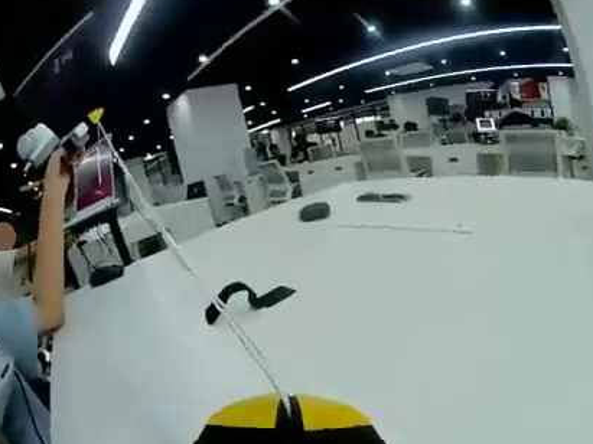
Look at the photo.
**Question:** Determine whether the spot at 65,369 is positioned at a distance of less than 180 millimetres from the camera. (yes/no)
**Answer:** No

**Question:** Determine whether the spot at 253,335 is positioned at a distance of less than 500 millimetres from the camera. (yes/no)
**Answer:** Yes

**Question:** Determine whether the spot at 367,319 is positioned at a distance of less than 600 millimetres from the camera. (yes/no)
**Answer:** Yes

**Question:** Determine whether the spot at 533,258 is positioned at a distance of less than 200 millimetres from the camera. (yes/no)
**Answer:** No

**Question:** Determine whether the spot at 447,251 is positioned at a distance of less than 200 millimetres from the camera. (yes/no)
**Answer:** No

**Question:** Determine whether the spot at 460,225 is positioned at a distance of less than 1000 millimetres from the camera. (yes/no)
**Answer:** Yes

